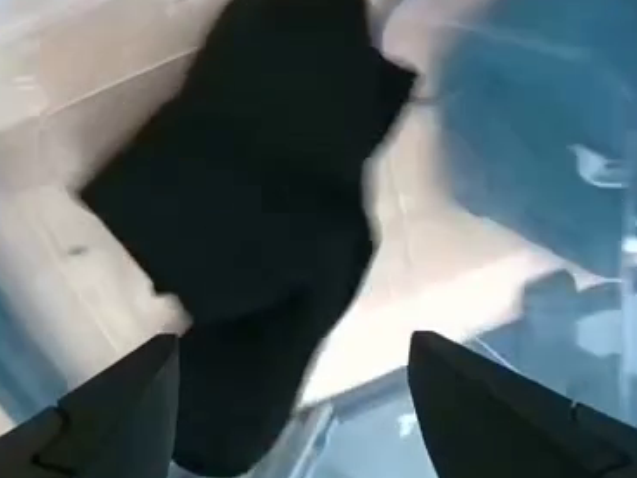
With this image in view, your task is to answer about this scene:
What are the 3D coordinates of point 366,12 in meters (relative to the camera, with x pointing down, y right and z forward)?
(-0.079, 0.016, 0.203)

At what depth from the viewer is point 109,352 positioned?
9.52 inches

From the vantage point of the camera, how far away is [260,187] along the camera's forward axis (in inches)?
8.28

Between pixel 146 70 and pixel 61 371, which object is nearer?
pixel 146 70

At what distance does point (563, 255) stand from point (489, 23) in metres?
0.130

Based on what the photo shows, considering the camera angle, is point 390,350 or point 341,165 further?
point 390,350

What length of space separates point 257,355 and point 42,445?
17.8 centimetres

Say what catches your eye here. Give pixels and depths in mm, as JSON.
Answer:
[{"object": "small black cloth", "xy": [260, 196], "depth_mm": 211}]

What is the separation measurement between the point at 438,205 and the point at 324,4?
0.106m

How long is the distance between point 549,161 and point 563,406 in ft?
0.657

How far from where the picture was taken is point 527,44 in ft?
0.748

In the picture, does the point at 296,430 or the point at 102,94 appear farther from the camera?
the point at 296,430

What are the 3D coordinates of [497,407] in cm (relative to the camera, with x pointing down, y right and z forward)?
(2.3, 2.4, 7.9)

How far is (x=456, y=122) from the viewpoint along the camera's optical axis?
0.795 ft

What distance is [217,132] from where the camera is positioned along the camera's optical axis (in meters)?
0.202

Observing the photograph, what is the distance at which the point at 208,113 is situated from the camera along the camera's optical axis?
200mm

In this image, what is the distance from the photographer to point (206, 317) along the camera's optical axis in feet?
0.734

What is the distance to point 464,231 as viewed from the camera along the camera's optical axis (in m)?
0.274
